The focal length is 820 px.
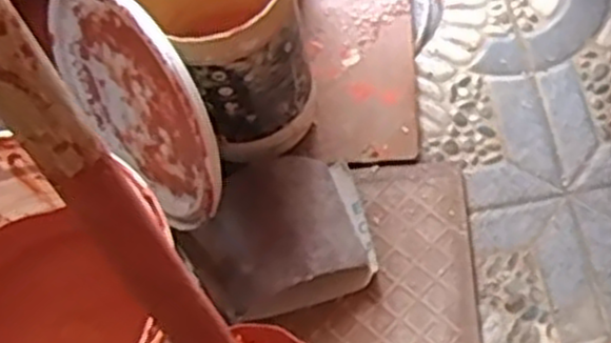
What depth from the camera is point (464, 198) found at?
0.591 m

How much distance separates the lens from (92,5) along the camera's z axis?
537 millimetres

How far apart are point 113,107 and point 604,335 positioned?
1.234 feet

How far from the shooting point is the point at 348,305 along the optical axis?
22.11 inches

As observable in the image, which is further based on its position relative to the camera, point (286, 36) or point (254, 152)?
point (254, 152)

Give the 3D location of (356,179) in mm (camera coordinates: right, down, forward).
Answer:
(38, 6, 605)

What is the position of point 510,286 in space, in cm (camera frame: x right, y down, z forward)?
(14.4, 8.1, 56.1)

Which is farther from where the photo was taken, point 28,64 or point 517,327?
point 517,327

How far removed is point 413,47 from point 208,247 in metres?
0.232

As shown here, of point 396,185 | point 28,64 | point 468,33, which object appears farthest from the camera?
point 468,33

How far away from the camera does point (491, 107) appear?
0.631m

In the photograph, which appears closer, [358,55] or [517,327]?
[517,327]

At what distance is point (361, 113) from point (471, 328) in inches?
7.47

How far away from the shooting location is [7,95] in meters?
0.254

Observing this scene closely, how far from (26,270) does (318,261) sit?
19.1cm

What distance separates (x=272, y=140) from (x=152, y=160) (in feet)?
0.285

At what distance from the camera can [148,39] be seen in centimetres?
48.9

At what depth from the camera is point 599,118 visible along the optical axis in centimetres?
61.1

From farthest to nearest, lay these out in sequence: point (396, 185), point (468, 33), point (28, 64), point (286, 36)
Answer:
point (468, 33) → point (396, 185) → point (286, 36) → point (28, 64)

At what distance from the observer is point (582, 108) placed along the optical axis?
2.029ft

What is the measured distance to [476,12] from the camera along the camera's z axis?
2.215 feet

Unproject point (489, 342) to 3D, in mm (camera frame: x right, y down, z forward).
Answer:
(125, 116, 543)

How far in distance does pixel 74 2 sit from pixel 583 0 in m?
0.396
